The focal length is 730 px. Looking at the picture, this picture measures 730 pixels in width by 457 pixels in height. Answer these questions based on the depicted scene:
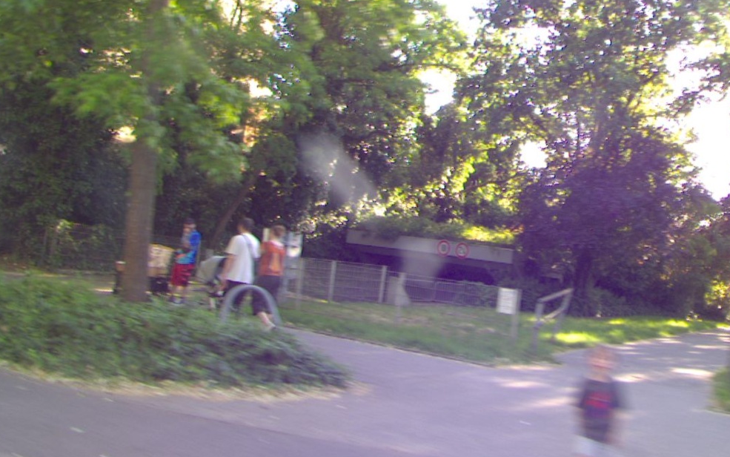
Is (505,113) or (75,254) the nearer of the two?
(75,254)

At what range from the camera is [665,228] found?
72.7 ft

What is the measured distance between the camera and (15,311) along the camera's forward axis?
9.20 m

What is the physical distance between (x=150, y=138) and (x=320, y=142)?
16.5 metres

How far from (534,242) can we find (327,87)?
8.26 m

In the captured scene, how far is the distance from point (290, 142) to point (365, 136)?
12.6 feet

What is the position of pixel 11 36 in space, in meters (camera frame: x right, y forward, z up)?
(-4.90, 11.76, 2.60)

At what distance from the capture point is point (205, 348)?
833 cm

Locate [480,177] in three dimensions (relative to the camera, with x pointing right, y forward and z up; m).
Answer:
(6.49, 40.58, 2.74)

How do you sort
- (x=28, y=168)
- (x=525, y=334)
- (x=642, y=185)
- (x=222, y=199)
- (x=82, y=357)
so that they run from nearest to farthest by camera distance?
1. (x=82, y=357)
2. (x=525, y=334)
3. (x=28, y=168)
4. (x=642, y=185)
5. (x=222, y=199)

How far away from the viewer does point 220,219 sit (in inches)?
985

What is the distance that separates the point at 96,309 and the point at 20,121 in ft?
37.8

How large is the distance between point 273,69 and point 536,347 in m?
9.59

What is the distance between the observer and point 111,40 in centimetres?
1025

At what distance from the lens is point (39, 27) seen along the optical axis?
1107cm

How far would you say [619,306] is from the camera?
30516 mm

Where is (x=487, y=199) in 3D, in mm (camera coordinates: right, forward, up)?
(6577, 38833, 1503)

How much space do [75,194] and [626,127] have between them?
630 inches

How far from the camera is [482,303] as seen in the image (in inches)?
940

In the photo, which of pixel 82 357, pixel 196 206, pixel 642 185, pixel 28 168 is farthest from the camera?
pixel 196 206

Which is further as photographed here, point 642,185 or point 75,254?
point 642,185

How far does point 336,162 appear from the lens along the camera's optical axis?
2648cm

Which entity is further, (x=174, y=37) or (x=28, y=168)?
(x=28, y=168)
